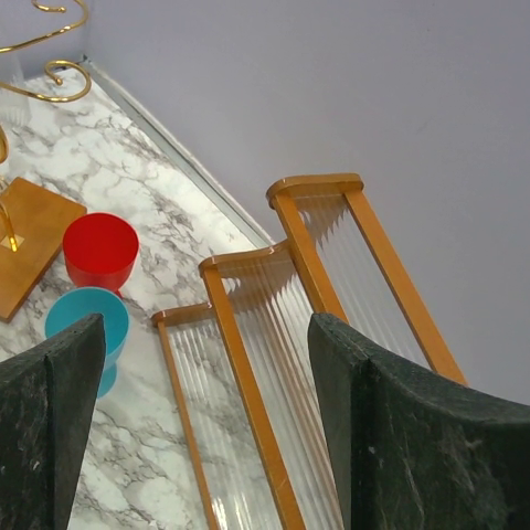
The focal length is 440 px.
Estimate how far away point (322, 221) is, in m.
0.44
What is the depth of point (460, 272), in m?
0.56
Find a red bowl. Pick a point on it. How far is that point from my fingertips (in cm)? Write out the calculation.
Where the fingertips would meet: at (207, 320), depth ≈ 14.9 cm
Red bowl: at (101, 243), depth ≈ 51.8 cm
Forward = object depth - fingertip depth = 51.8 - 14.9 = 36.9 cm
Right of the fingertips ≈ -14.4 cm
Down from the fingertips ≈ -4.6 cm
Total distance = √(forward² + right² + down²) = √(36.9² + (-14.4)² + (-4.6)²) = 39.9 cm
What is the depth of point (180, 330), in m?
0.64
